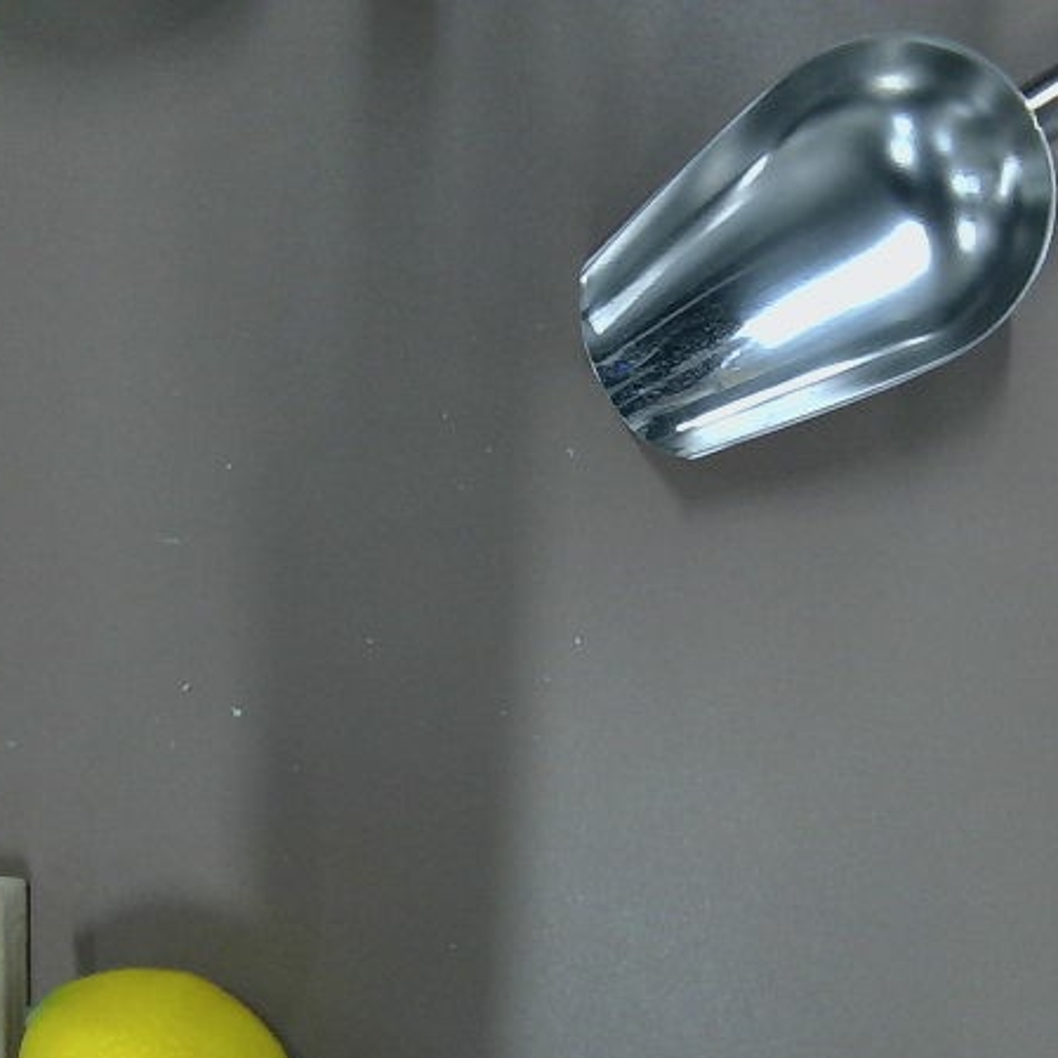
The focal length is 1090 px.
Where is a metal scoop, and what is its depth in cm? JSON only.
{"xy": [821, 236], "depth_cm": 33.7}
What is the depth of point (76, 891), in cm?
37.8
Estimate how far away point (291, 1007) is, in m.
0.376
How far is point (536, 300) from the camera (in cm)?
36.6
